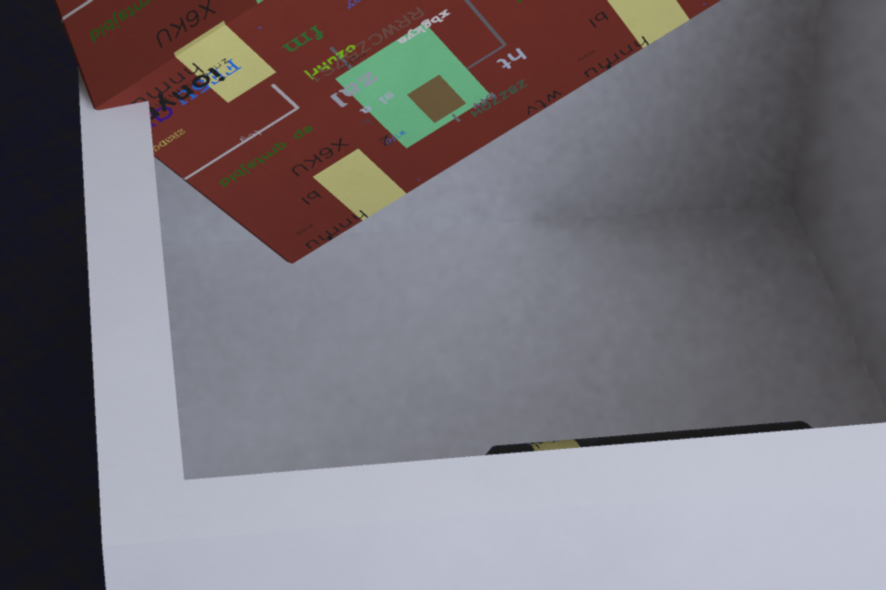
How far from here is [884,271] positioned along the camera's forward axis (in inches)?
28.09

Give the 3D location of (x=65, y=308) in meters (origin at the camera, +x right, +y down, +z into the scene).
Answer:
(-0.127, 0.005, 0.753)

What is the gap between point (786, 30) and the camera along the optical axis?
2.498 feet

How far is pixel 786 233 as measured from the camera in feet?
2.606

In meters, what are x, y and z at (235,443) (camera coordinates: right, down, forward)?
(-0.065, 0.047, 0.698)

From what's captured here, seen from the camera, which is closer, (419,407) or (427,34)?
(427,34)

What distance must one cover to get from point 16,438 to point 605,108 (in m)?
0.230

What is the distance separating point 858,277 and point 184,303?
225mm

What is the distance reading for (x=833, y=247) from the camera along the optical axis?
30.03 inches

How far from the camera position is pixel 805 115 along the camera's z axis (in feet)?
2.572

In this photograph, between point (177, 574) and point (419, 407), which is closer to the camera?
point (177, 574)

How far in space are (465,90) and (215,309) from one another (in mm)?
273

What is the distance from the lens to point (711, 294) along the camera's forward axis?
2.512 feet

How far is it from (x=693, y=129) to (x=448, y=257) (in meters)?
0.097

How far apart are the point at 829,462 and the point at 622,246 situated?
41.0cm

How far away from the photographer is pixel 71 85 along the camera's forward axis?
0.860m

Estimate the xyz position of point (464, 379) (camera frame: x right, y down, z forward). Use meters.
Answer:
(0.007, 0.027, 0.726)

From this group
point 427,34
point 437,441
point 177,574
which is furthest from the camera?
point 437,441

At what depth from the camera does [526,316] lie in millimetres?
753

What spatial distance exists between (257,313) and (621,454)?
0.383m

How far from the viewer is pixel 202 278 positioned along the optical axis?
763mm

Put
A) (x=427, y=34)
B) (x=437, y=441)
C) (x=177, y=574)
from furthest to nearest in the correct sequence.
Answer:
(x=437, y=441), (x=427, y=34), (x=177, y=574)

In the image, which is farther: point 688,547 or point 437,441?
point 437,441
